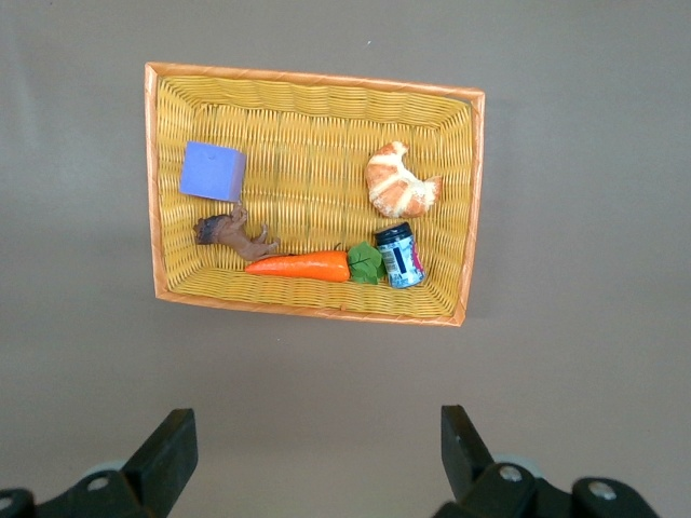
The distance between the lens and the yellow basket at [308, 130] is 21 inches.
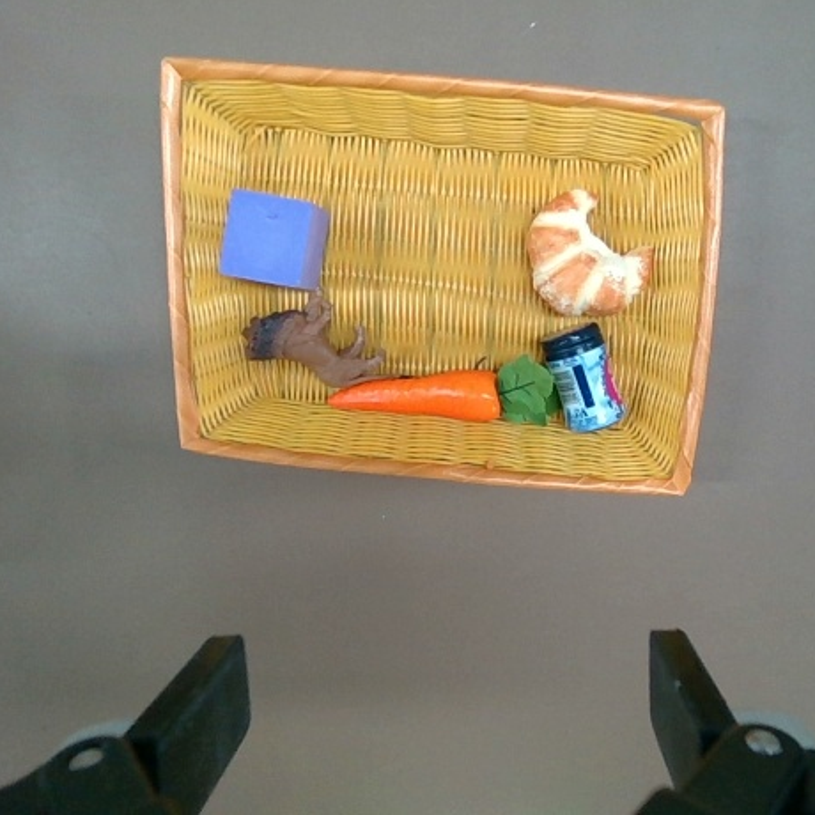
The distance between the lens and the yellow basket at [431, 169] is 21 inches.
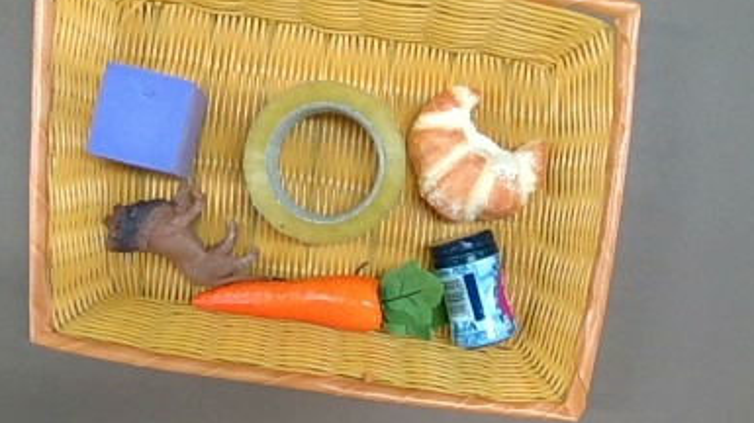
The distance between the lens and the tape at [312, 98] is 21 inches.
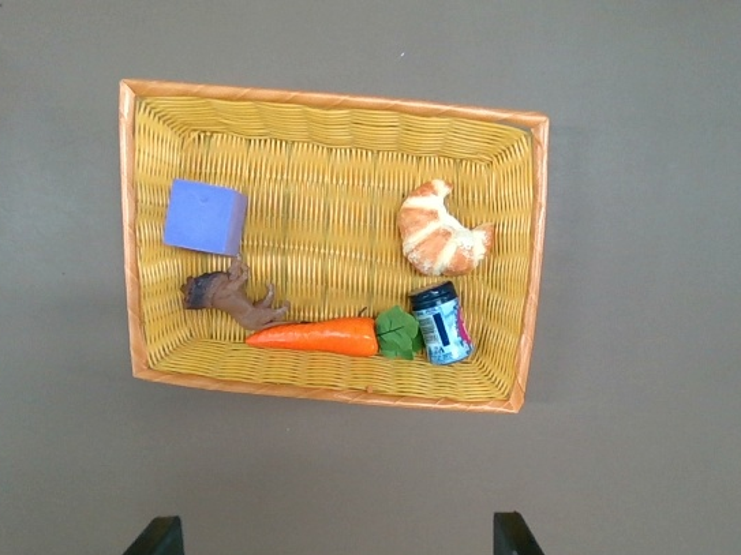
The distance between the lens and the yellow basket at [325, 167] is 21 inches.
